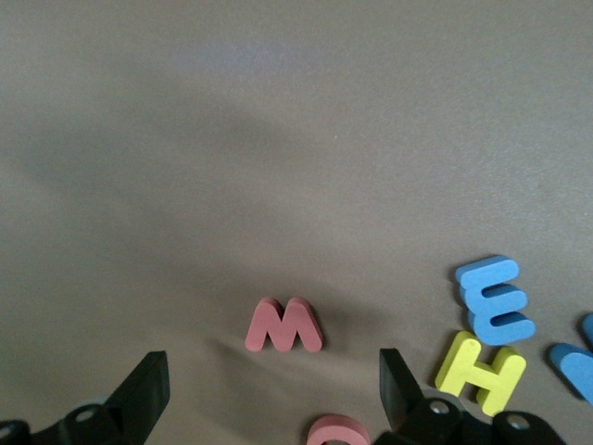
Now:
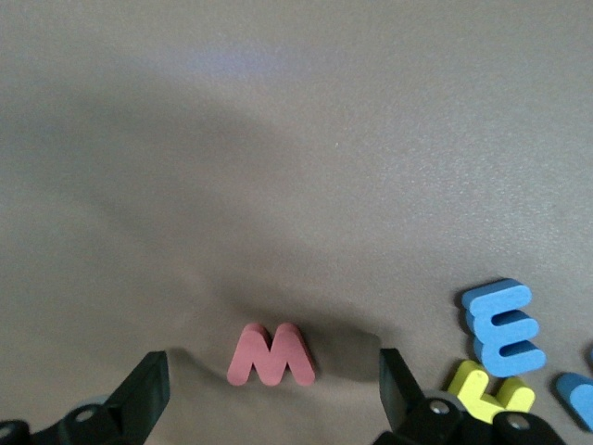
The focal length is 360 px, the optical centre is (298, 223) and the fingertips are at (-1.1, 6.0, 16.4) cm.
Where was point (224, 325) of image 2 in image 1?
[242, 299]
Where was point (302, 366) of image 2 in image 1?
[310, 335]
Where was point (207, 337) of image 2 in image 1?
[227, 310]
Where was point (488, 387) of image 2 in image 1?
[481, 354]
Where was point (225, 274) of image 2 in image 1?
[241, 255]
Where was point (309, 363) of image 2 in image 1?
[316, 333]
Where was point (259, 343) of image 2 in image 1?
[273, 315]
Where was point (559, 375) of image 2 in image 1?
[551, 345]
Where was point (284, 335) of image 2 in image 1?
[294, 308]
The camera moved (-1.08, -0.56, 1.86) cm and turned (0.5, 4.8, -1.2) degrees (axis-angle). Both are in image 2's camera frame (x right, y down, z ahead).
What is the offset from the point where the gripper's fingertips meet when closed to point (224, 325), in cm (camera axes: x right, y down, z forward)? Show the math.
Match in image 1: (242, 299)
Lens distortion: small
Corrected for the turn = (242, 299) rotated by (-0.5, -4.8, 1.2) degrees = (209, 302)
Shift in y = 302 - 325 = -23 px
Pixels from centre = 302 - 223 = 79 px
Depth = (focal length * move down - pixels from centre * move ahead) / shift = (360 * (-0.56) - 79 * 1.86) / (-23) = (-201.6 - 146.94) / (-23) = -348.54 / (-23) = 15.2 cm
Right of the camera = (x - centre x) * depth / focal length = (224 - 298) * 15.2 / 360 = -3.1 cm
Down from the camera = (y - centre y) * depth / focal length = (325 - 223) * 15.2 / 360 = 4.3 cm
From the fingertips = (right, down, depth) - fingertips = (-3.1, 4.3, 15.2) - (-1.1, 6.0, 16.4) = (-2.0, -1.7, -1.2) cm
Between the fingers? maybe
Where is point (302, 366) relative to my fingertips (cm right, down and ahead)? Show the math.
Match in image 1: (310, 335)
Lens distortion: small
Corrected for the turn = (310, 335) rotated by (-0.5, -4.8, 1.2) degrees = (277, 338)
Shift in y = 338 - 366 = -28 px
Pixels from centre = 338 - 223 = 115 px
Depth = (focal length * move down - pixels from centre * move ahead) / shift = (360 * (-0.56) - 115 * 1.86) / (-28) = (-201.6 - 213.9) / (-28) = -415.5 / (-28) = 14.8 cm
Right of the camera = (x - centre x) * depth / focal length = (302 - 298) * 14.8 / 360 = 0.2 cm
Down from the camera = (y - centre y) * depth / focal length = (366 - 223) * 14.8 / 360 = 5.9 cm
From the fingertips = (right, down, depth) - fingertips = (0.2, 5.9, 14.8) - (-1.1, 6.0, 16.4) = (1.3, -0.1, -1.6) cm
Between the fingers? yes
